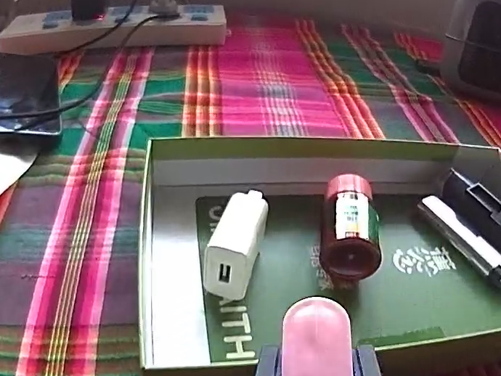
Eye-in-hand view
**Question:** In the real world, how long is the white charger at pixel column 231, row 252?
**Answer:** 2 inches

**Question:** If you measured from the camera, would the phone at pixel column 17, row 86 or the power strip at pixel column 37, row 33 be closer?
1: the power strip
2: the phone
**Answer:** 2

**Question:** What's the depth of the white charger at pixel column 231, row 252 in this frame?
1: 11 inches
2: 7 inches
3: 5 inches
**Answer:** 2

